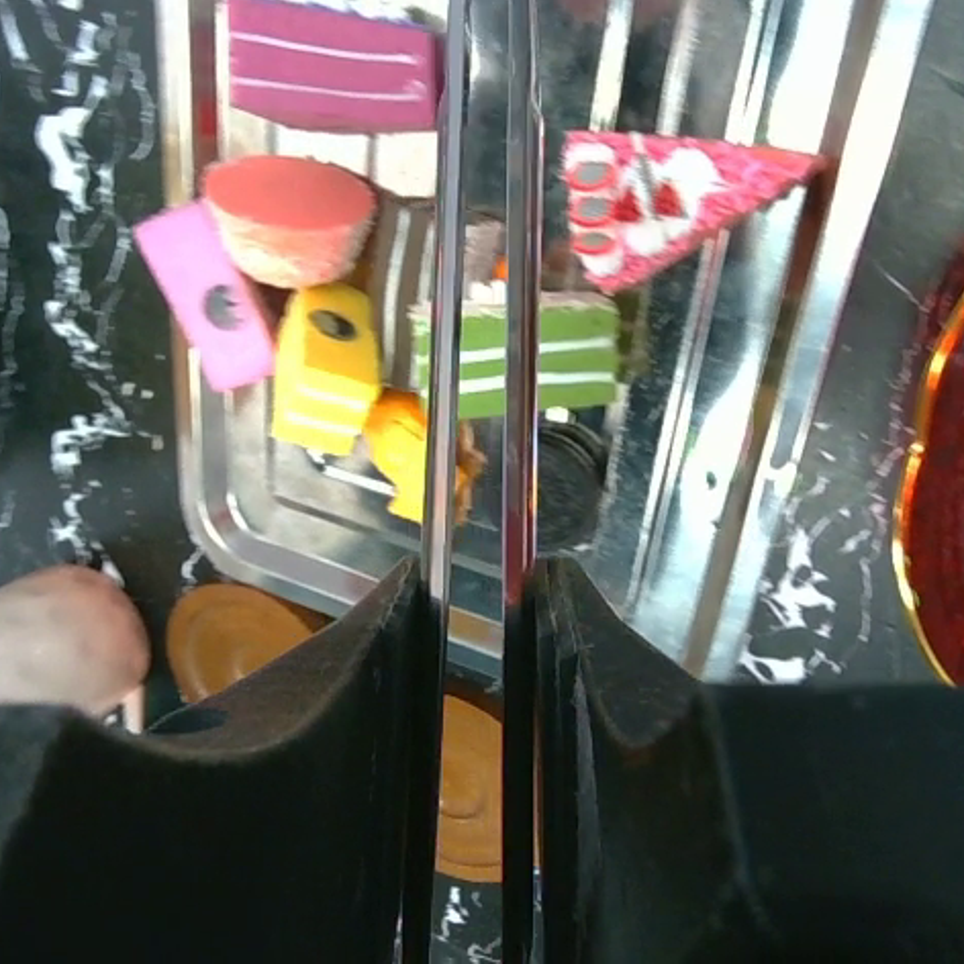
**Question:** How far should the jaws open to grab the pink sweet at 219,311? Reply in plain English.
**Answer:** It measures about 29 millimetres.

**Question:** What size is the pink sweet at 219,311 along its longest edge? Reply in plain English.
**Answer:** around 65 millimetres

